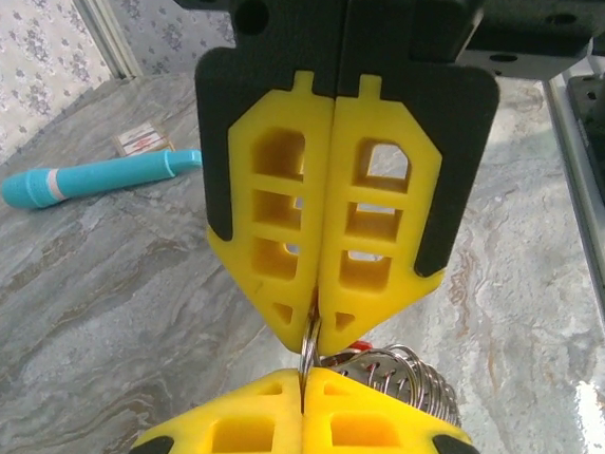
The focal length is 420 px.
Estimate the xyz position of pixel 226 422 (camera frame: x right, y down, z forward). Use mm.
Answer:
(-13, 34, 70)

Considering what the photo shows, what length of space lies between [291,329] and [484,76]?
6.5cm

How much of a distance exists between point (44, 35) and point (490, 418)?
824 mm

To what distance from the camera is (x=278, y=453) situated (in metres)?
0.059

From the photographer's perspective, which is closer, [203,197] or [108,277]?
[108,277]

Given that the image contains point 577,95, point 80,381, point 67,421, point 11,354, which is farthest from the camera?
point 577,95

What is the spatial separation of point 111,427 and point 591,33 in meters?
0.321

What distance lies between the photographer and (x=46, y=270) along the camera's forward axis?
1.336 ft

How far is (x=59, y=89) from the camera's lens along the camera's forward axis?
0.713 metres

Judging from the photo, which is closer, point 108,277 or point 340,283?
point 340,283

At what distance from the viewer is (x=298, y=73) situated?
0.072 m

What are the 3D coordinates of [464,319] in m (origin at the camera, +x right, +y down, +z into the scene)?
(0.110, 0.063, 0.281)

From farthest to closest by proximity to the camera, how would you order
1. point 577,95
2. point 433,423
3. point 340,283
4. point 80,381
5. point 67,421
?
1. point 577,95
2. point 80,381
3. point 67,421
4. point 340,283
5. point 433,423

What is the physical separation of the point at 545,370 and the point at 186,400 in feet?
0.754

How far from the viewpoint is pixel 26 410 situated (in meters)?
0.296

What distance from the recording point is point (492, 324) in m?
0.274

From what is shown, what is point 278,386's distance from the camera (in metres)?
0.081

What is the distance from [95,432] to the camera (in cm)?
27.4

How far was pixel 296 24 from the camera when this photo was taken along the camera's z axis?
6.9cm

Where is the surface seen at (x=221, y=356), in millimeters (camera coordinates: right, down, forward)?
(-59, 94, 298)

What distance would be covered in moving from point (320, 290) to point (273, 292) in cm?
1.1

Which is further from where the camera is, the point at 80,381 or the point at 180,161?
the point at 180,161

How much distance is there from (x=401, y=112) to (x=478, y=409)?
226 mm
